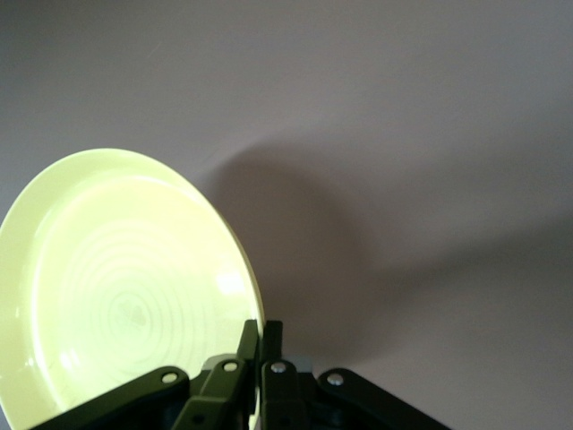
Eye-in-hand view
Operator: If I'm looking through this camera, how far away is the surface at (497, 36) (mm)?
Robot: The camera is 212 mm from the surface at (497, 36).
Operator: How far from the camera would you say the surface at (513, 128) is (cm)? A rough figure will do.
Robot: Around 22 cm.
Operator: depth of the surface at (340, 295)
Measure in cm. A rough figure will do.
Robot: It's roughly 27 cm from the lens.
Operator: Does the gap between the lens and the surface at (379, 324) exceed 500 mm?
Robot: No
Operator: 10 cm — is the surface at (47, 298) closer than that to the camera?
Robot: No
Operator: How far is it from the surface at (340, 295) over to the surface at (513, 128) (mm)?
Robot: It comes to 164 mm.
